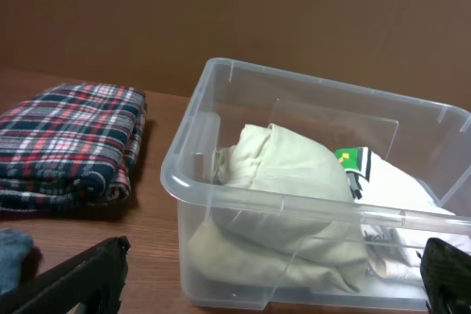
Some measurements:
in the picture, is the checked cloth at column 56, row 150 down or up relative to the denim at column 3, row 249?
up
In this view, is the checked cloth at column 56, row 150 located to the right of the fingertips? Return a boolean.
false
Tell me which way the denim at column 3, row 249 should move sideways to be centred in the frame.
right
